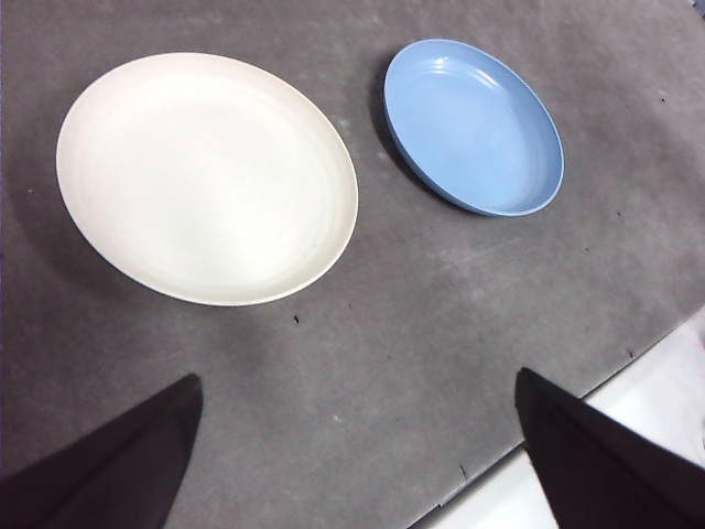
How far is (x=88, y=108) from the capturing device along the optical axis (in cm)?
33.0

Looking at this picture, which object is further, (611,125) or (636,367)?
(611,125)

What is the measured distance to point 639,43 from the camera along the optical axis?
2.427 ft

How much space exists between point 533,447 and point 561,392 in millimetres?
14

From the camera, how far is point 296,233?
0.38 m

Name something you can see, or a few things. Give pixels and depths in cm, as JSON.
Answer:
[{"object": "blue plate", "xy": [474, 123], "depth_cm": 50.7}, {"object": "white plate", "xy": [206, 177], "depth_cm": 36.5}]

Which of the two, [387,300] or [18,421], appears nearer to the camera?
[18,421]

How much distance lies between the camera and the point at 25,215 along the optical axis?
310mm

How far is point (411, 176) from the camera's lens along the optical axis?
45.1cm

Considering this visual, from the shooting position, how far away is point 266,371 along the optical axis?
0.33m

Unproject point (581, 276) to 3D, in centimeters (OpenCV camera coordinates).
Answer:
(21.3, 1.1, 48.6)

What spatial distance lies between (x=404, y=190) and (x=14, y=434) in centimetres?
32.4

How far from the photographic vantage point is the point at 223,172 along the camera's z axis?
1.224 feet

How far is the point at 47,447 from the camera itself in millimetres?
266

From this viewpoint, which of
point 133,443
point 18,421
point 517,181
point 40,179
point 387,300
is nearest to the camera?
point 133,443

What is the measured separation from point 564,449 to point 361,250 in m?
0.31

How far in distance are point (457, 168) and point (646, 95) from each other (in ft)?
1.28

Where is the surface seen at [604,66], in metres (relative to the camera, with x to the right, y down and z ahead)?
(0.324, -0.264, 0.669)
